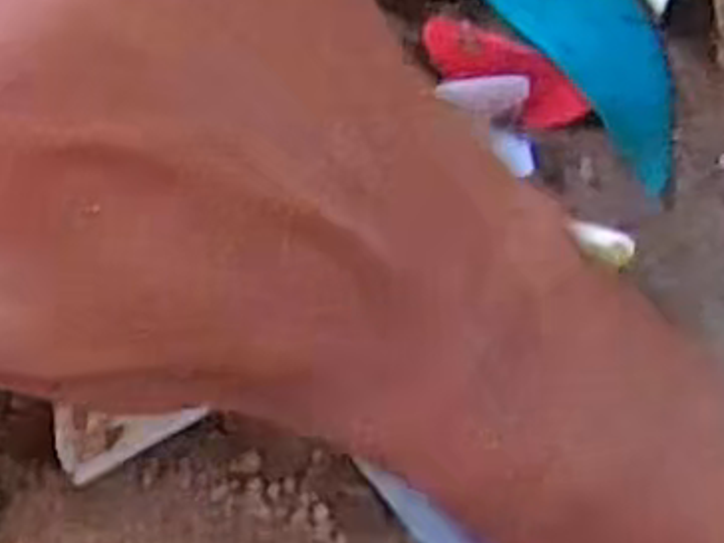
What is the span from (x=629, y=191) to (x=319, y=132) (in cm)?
35.2

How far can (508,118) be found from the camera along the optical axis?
1.701 feet

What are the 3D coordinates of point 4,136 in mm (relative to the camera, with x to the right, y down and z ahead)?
(-43, -16, 169)

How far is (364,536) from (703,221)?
0.173 metres

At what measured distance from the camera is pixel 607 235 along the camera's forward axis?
1.681 feet

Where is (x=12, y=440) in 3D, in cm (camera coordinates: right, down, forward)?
(-11.7, 5.7, 47.7)

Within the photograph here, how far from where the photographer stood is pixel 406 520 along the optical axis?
0.524 m

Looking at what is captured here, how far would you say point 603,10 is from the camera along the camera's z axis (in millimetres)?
530

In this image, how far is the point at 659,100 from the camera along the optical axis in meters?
0.540

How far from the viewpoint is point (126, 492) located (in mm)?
492

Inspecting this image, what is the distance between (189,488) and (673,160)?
0.217 meters

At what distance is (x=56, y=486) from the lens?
1.586 ft

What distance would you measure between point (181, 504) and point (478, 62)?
0.619 ft

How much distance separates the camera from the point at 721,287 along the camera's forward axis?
55.2cm

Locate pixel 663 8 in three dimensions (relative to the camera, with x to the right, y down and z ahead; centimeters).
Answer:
(11.0, -9.6, 53.1)

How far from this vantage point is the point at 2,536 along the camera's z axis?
1.573ft

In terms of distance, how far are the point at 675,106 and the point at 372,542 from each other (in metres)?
0.196
